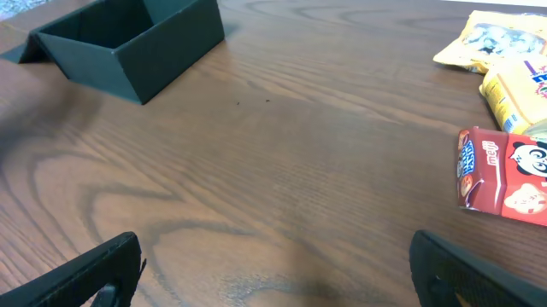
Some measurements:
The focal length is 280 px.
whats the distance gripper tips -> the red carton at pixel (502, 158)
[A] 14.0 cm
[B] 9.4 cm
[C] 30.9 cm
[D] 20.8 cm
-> [D] 20.8 cm
